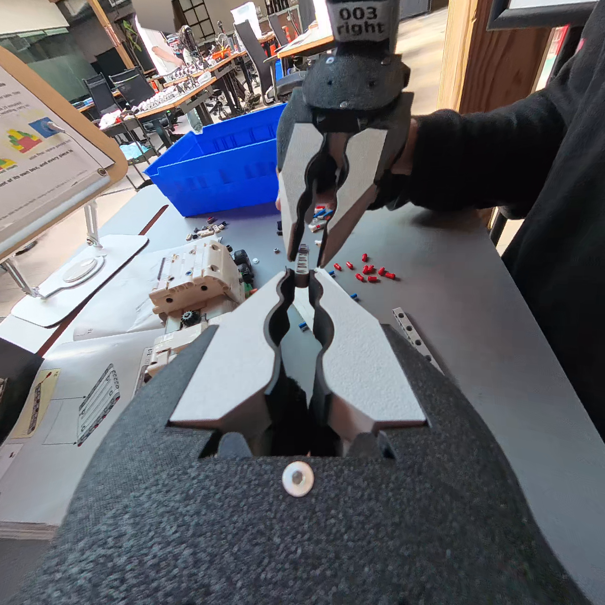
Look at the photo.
Prompt: Need depth of the grey table seen at 458,327 from the camera. Report lengths in m. A rough figure will do. Answer in JSON.
Response: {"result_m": 0.23}

Prompt: Could you check which is nearer to the camera, the blue bin seen at 222,170 or the surface at 48,240? Answer in JSON.
Response: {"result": "blue bin seen at 222,170"}

Prompt: The surface at 22,9 is how far from the camera (m)? A rough figure will do. Answer in JSON.
Response: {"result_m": 4.73}

Prompt: What is the true 3D distance from the stand seen at 42,147 to the grey table seen at 458,327 (m)? A rough figure will do. Answer in JSON.
Response: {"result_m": 0.59}

Prompt: Can you tell how far the surface at 153,257 is from the camera (m)? A rough figure will do. Answer in JSON.
Response: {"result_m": 0.45}

